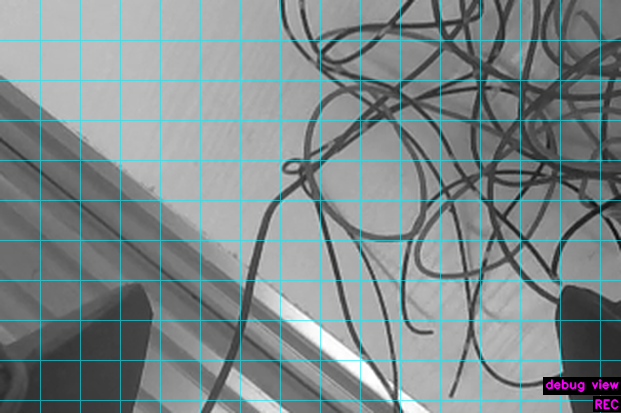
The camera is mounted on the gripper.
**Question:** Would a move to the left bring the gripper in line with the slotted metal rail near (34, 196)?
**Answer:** Yes

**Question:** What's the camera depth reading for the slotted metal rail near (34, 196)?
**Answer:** The slotted metal rail near (34, 196) appears at a camera distance of 32 centimeters.

